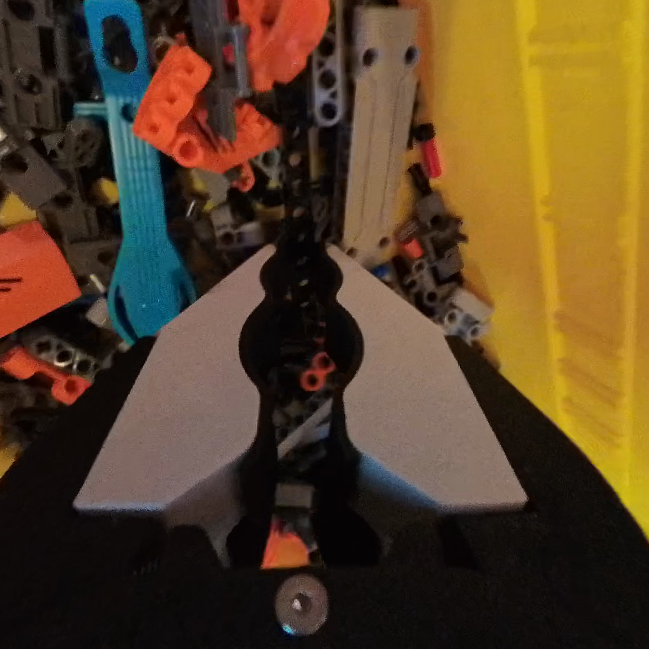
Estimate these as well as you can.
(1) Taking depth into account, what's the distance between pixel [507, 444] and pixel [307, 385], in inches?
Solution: About 4.0 inches, straight-line.
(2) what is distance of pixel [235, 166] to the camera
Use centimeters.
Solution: Depth: 13.3 centimeters.
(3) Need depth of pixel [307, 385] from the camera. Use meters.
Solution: Approximately 0.170 meters.
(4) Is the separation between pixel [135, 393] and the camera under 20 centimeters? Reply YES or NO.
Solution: YES
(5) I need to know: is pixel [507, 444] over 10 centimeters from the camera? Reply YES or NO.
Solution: NO
